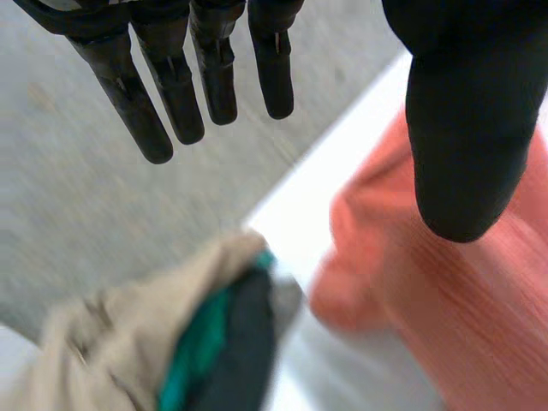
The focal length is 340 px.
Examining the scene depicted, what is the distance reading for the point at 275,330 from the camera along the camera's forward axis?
0.31 m

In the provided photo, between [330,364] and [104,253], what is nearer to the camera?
[330,364]

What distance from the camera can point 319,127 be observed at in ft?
2.40

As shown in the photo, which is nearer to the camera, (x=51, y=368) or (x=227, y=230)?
(x=51, y=368)

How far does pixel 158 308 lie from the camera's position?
268 millimetres

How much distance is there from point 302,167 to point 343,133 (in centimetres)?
10.5

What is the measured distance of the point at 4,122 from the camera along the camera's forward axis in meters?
0.54

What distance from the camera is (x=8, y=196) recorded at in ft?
1.80

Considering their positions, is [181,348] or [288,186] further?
[288,186]

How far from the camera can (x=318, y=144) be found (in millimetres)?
727

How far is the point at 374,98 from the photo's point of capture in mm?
693

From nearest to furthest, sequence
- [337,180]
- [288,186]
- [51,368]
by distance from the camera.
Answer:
[51,368], [337,180], [288,186]

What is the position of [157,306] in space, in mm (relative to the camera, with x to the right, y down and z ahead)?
(-95, 79, 270)

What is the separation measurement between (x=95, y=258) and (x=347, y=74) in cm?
63.6

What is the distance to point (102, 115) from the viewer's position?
1.901 feet

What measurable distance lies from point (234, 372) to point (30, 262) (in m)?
0.49

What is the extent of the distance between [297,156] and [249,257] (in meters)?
0.43

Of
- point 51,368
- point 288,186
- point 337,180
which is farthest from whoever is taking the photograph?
point 288,186

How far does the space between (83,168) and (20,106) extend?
0.13 metres

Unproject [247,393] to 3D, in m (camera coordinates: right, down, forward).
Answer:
(-0.021, 0.145, 0.261)

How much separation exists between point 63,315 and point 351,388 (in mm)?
249

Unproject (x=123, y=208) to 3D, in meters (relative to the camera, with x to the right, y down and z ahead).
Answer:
(-0.275, 0.000, 0.610)

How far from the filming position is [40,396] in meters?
0.21
